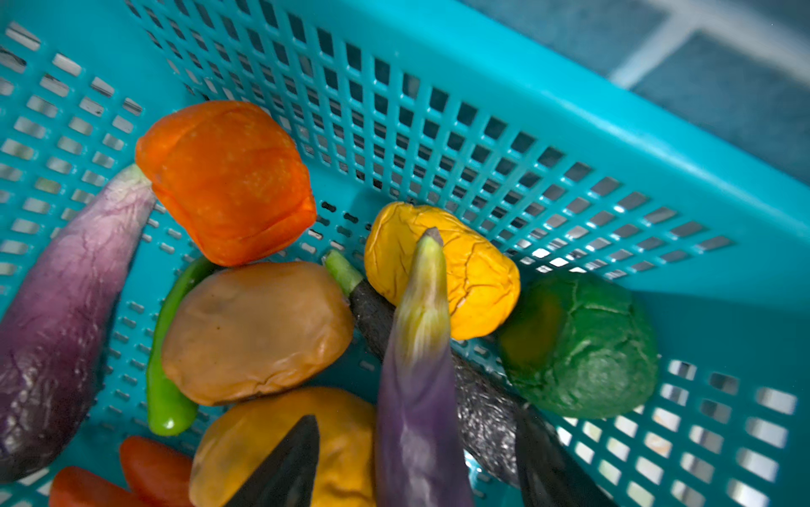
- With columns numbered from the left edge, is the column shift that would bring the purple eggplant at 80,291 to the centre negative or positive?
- Positive
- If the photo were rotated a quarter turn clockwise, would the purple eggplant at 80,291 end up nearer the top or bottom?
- Top
